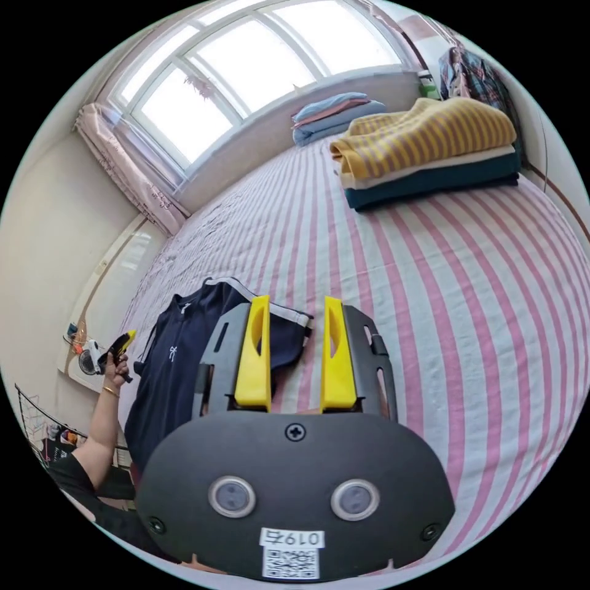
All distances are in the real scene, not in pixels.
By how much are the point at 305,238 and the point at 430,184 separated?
239mm

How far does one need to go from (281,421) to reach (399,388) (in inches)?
5.12

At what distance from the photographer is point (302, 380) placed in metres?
0.183

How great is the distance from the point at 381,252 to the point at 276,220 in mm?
297

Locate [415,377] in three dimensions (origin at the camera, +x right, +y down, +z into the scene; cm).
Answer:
(10.4, 6.9, 12.2)

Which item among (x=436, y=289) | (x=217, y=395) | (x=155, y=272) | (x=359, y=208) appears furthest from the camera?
(x=155, y=272)

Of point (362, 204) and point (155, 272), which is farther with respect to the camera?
point (155, 272)

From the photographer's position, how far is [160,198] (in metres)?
1.344

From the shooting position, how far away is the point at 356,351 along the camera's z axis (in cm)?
7.7

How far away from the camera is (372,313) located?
0.580 ft

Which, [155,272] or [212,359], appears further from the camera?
[155,272]

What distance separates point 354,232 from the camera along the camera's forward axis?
0.255 meters

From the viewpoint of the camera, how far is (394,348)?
0.146 meters

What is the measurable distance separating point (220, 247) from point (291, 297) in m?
0.407

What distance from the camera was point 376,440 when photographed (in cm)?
4.0

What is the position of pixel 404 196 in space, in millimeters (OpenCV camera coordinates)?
(179, -171, 225)

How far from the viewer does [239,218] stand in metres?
0.586

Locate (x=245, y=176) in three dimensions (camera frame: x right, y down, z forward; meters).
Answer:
(-0.458, -1.107, 1.286)

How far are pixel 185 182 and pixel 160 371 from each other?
1.923 meters

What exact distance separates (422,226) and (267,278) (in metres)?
0.263

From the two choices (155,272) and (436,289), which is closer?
(436,289)

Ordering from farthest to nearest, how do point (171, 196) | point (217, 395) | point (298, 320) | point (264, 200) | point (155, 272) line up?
point (171, 196)
point (155, 272)
point (264, 200)
point (298, 320)
point (217, 395)

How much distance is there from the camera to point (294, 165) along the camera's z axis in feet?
2.160
